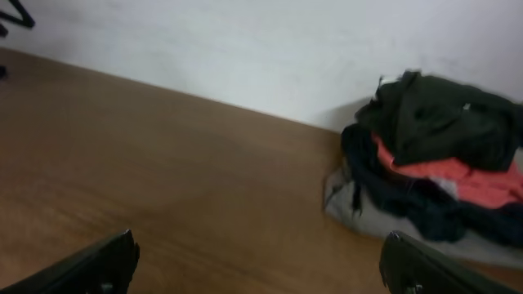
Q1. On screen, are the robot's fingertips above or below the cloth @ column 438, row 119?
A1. Below.

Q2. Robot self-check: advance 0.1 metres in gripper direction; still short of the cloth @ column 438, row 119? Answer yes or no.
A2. Yes.

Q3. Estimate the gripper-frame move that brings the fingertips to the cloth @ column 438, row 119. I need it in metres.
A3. Right 0.229 metres / down 0.038 metres / forward 0.252 metres.

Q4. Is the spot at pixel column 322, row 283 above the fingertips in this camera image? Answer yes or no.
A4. No.

